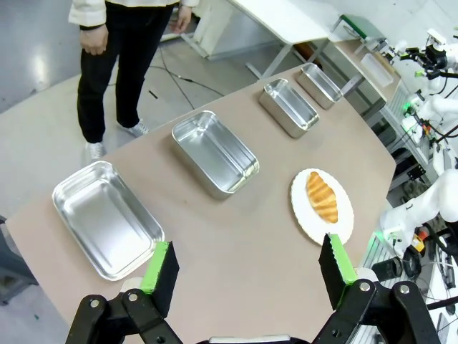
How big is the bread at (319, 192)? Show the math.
Real span ≈ 14.9 cm
Opposite edges: (310, 174), (335, 223)
Span in the image = √((335 − 310)² + (223 − 174)²) = 55 px
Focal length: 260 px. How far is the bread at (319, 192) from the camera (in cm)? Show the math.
Depth = focal length × real span ÷ span in the image = 260 × 14.9 ÷ 55 = 70.4 cm
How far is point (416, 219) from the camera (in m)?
0.839
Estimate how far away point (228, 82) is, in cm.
205.6
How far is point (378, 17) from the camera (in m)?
2.140
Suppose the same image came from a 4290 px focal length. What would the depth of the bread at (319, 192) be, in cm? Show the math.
Depth = focal length × real span ÷ span in the image = 4290 × 14.9 ÷ 55 = 1162.2 cm
